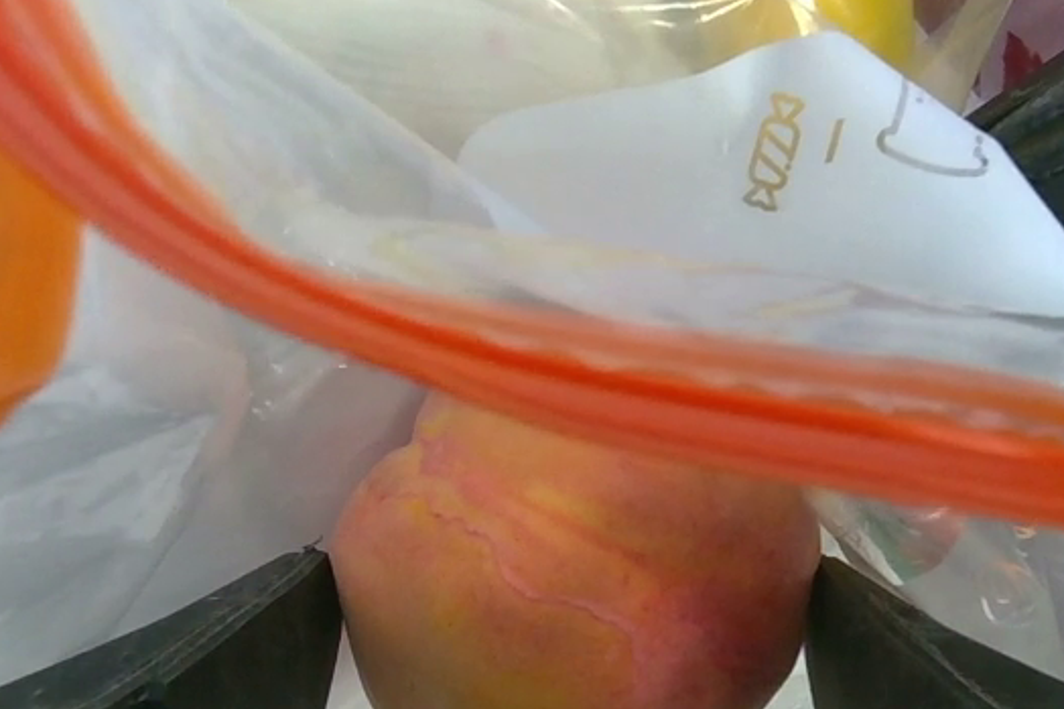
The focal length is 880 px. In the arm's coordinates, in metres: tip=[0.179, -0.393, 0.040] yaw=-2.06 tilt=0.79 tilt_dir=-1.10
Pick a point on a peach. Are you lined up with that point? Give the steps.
Peach: at (575, 645)
Spot straight below the gripper: (566, 569)
Error right in the picture ≈ -0.016 m
Error up in the picture ≈ 0.004 m
Picture right, in the arm's axes = (cos(yaw), sin(yaw)) = (cos(-2.06), sin(-2.06)) = (-0.470, -0.883)
Picture up, in the arm's axes = (-sin(yaw), cos(yaw)) = (0.883, -0.470)
Move = error right × picture right + error up × picture up = -0.016 × (-0.470, -0.883) + 0.004 × (0.883, -0.470) = (0.011, 0.012) m
Target = tip + move = (0.179, -0.393) + (0.011, 0.012) = (0.190, -0.381) m
Length of the move = √(0.011² + 0.012²) = 0.016 m
Lined up (within 0.02 m)? 0.016 < 0.02, so yes
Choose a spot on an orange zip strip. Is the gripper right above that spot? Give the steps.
Orange zip strip: at (697, 391)
Spot straight below the gripper: (566, 569)
Error right in the picture ≈ 0.005 m
Error up in the picture ≈ 0.035 m
Picture right, in the arm's axes = (cos(yaw), sin(yaw)) = (cos(-2.06), sin(-2.06)) = (-0.470, -0.883)
Picture up, in the arm's axes = (-sin(yaw), cos(yaw)) = (0.883, -0.470)
Move = error right × picture right + error up × picture up = 0.005 × (-0.470, -0.883) + 0.035 × (0.883, -0.470) = (0.029, -0.021) m
Target = tip + move = (0.179, -0.393) + (0.029, -0.021) = (0.208, -0.414) m
Length of the move = √(0.029² + (-0.021)²) = 0.036 m
Lined up (within 0.02 m)? 0.036 ≥ 0.02, so no
